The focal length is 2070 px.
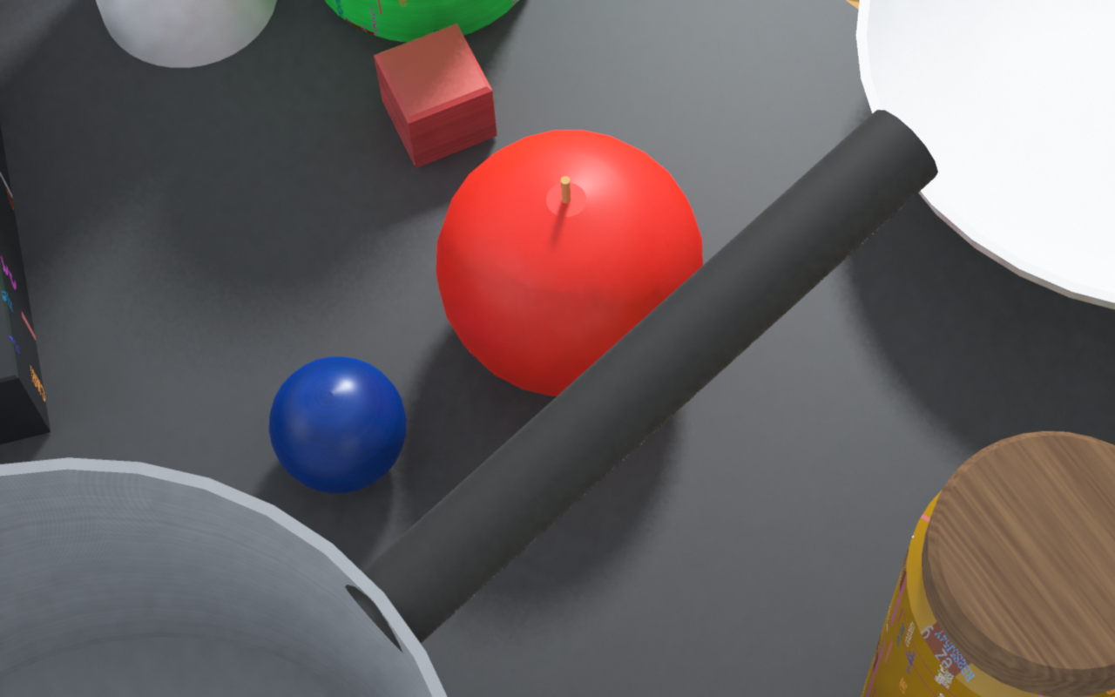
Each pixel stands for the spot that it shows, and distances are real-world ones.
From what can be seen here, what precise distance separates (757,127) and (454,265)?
13.4cm

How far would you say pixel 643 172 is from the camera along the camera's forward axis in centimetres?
58.5

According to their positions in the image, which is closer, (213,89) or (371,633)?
(371,633)

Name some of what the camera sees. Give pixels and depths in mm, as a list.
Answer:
- ball (337,424): 582 mm

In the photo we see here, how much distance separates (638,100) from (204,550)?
229 millimetres

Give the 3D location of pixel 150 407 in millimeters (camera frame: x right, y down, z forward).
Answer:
(-124, 18, 628)

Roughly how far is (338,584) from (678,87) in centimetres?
24.8

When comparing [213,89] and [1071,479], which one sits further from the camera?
[213,89]

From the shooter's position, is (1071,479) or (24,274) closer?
(1071,479)

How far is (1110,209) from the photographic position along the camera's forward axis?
645 millimetres

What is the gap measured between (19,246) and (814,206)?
282 mm

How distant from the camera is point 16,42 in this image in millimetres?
692

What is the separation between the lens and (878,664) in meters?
0.517

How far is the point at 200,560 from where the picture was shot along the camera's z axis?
1.752 feet

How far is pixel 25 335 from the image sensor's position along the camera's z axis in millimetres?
622

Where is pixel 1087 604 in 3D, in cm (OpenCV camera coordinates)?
(11.3, 5.4, 43.9)

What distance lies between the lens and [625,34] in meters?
0.686

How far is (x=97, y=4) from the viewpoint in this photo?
69.8cm
